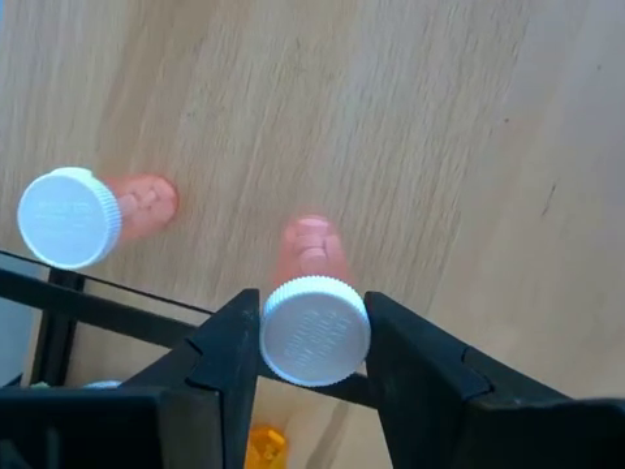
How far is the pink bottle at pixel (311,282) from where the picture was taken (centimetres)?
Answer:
9.5
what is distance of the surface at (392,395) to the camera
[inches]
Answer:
3.4
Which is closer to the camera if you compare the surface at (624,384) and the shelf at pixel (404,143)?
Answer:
shelf at pixel (404,143)
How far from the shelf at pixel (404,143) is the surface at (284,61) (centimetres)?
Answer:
5.5
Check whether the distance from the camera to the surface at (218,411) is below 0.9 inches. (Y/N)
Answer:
N
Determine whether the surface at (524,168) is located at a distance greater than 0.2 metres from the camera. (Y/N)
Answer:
Y
